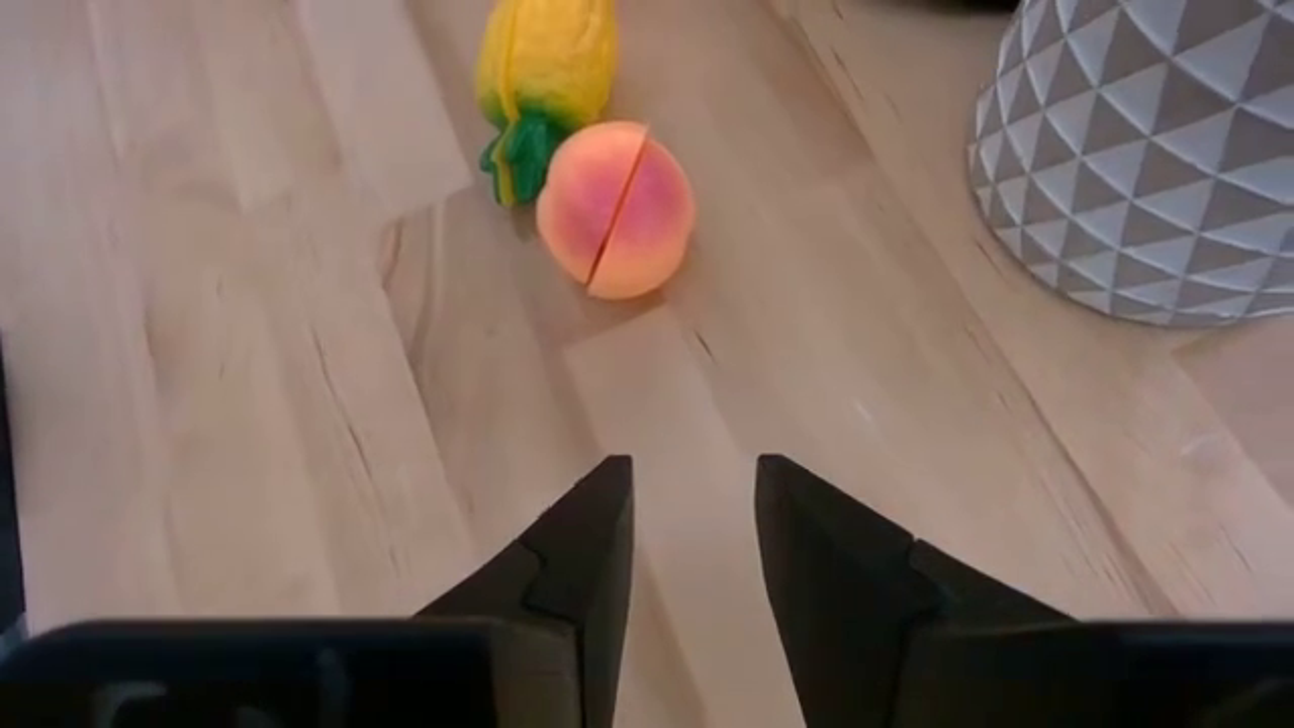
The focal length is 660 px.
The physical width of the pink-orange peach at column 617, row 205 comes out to 5.2 centimeters.
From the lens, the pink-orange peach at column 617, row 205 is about 19.5 centimeters away.
